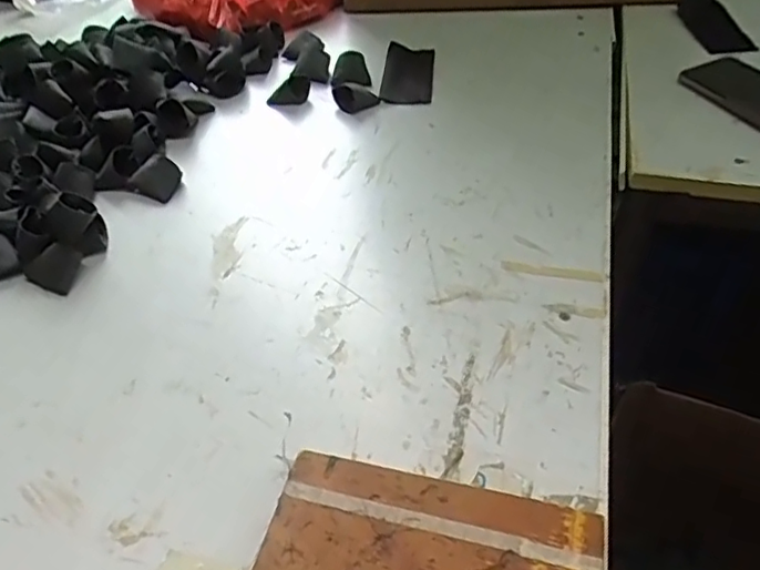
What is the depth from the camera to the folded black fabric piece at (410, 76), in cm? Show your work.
Edges: (396, 41), (396, 104)
Actual size parallel to the image plane ≈ 6.9 cm
Size in the image = 104 − 41 = 63 px
Focal length ≈ 670 px
Depth = focal length × actual size / size in the image = 670 × 6.9 / 63 = 73.4 cm
